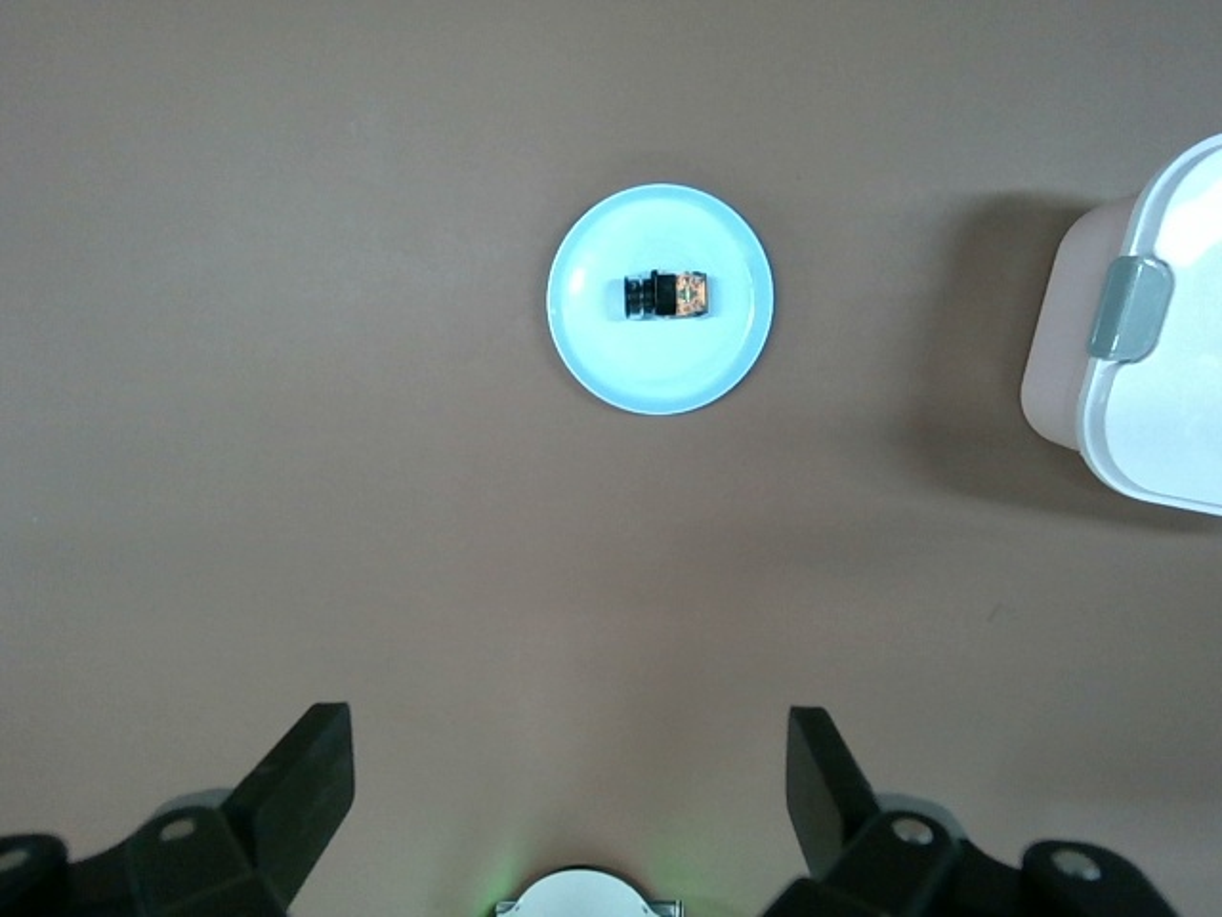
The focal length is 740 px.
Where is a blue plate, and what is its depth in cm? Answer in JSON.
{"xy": [655, 363], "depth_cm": 63.0}
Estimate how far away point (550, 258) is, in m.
0.62
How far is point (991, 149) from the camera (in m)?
0.60
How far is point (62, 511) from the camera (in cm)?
67.2
